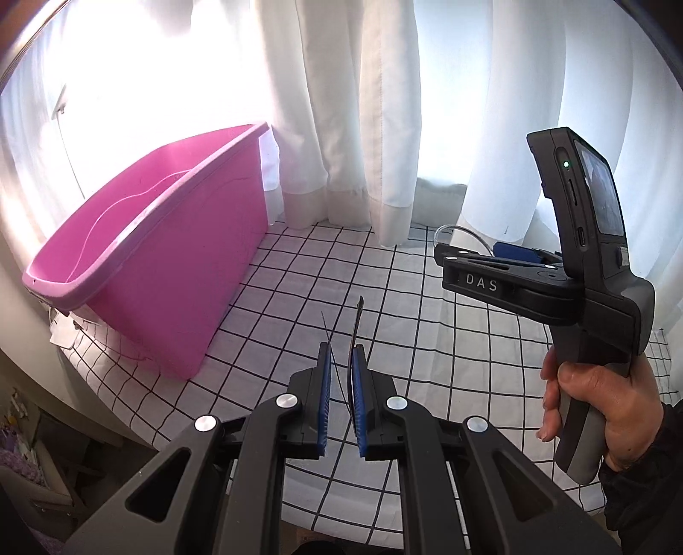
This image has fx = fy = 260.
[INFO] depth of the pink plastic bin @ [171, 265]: 7.7 inches.
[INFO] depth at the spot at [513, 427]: 7.9 inches.
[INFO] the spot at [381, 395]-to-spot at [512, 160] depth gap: 5.4 inches.
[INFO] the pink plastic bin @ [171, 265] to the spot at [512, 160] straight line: 14.2 inches.
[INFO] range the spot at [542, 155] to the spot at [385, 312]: 9.8 inches.
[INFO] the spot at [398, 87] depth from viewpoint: 9.1 inches.
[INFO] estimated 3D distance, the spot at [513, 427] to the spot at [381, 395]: 9.1 inches.
